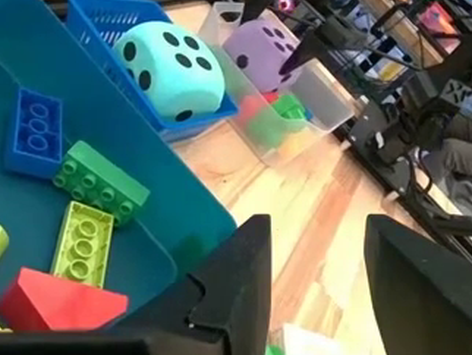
What's the depth of the blue basket seen at 104,16 in this frame (centimeters)? Answer: roughly 44.5 cm
For alignment with the blue basket seen at 104,16, is a rightward move of the end effector required? Answer: no
Tell me whether the jaws would still fall short of the green brick seen at 91,178 once pushed 40 cm along their axis. Answer: no
In camera terms, does the TCP go up or down to point at the blue basket seen at 104,16? Answer: up
If the gripper were to line up with the green brick seen at 91,178, would it shift left or right? Answer: left
